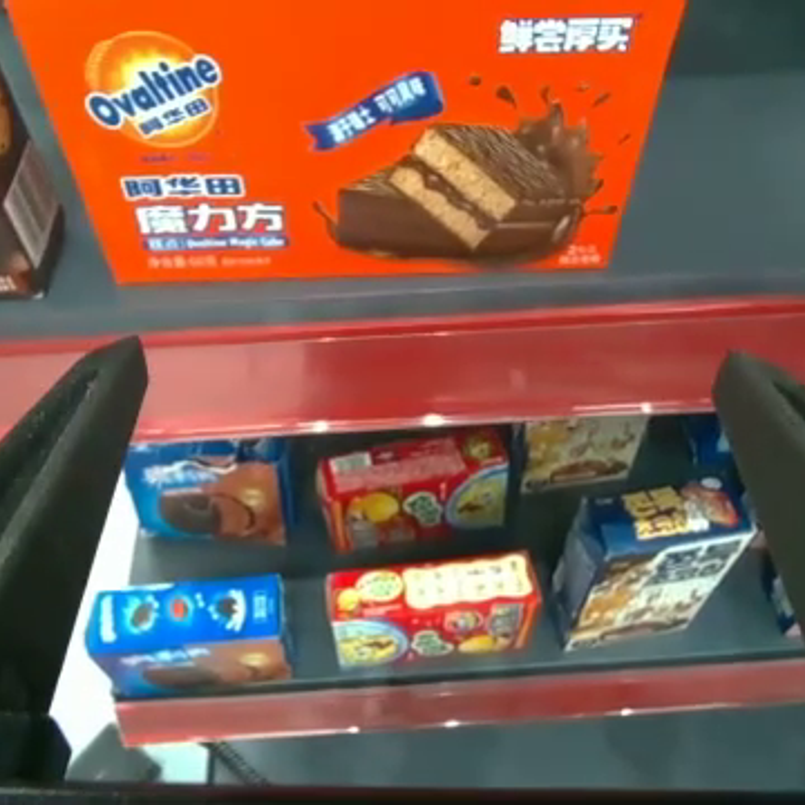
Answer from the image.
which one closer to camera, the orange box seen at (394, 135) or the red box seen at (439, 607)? Checking the orange box seen at (394, 135) against the red box seen at (439, 607), the one with less depth is the orange box.
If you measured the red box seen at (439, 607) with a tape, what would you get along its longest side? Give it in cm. The object referred to as the red box seen at (439, 607) is roughly 15.2 centimetres long.
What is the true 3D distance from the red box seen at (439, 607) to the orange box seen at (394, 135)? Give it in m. In the real scene, the red box seen at (439, 607) and the orange box seen at (394, 135) are separated by 0.387 metres, point to point.
